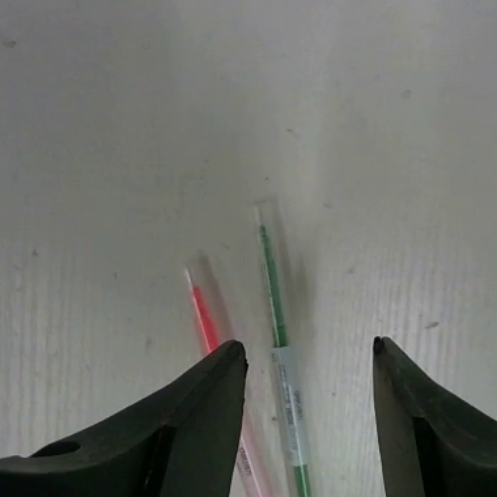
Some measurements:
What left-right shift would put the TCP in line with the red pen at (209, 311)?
left by 1.5 inches
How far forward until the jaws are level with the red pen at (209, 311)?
1.4 inches
